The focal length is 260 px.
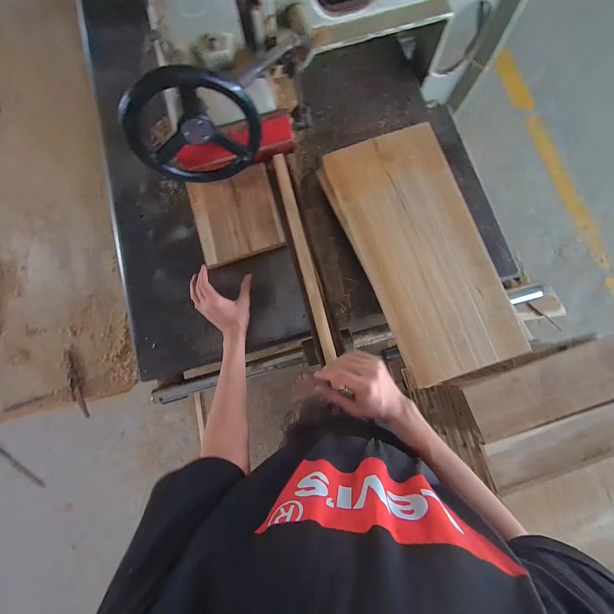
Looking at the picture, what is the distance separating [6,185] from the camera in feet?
2.311

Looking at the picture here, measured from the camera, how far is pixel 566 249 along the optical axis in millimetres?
1419

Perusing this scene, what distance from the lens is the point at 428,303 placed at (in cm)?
52.3

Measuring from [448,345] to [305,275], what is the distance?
0.314m

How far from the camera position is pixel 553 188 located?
138.0 centimetres

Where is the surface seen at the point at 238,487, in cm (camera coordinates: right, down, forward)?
(-7.6, 20.0, 29.0)

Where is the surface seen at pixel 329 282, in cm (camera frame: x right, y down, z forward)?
(5.2, -5.5, 59.1)

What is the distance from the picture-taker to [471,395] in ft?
2.412

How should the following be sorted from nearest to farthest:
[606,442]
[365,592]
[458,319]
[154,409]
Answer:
1. [365,592]
2. [458,319]
3. [606,442]
4. [154,409]

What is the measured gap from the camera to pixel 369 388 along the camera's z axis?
391 millimetres

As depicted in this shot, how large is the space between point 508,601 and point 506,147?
204.2cm

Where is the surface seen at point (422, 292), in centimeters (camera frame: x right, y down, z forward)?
(23.2, -2.9, 52.7)

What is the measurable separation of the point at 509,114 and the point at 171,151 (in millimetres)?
1901

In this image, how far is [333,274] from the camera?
1.961ft

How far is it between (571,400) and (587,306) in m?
1.080

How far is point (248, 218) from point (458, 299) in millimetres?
486

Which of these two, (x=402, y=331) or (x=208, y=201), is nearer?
(x=402, y=331)

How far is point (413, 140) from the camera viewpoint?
1.853ft

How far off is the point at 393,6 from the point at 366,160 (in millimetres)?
304

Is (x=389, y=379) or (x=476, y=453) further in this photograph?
(x=476, y=453)

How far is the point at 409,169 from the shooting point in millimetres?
555

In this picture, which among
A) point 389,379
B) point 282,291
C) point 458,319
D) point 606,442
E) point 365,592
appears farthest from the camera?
point 606,442
